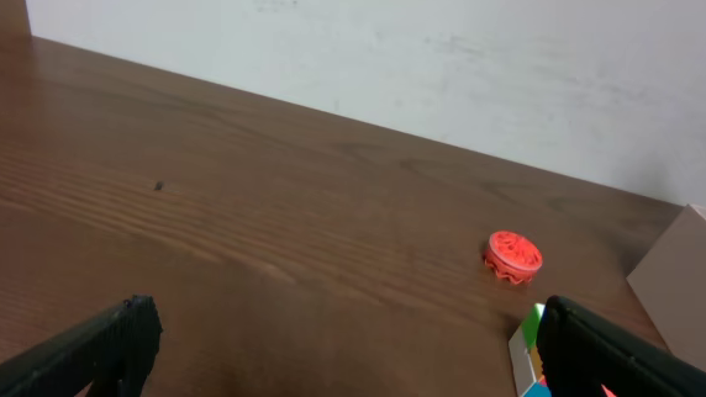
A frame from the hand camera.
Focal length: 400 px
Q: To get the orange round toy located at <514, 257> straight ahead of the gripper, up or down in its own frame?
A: Down
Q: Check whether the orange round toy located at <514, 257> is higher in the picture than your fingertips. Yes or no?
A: Yes
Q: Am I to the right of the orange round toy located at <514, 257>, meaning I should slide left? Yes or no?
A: No
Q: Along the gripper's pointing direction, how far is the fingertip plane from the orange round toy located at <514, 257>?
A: 23.3 centimeters
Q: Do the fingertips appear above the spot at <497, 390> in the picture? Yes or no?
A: Yes
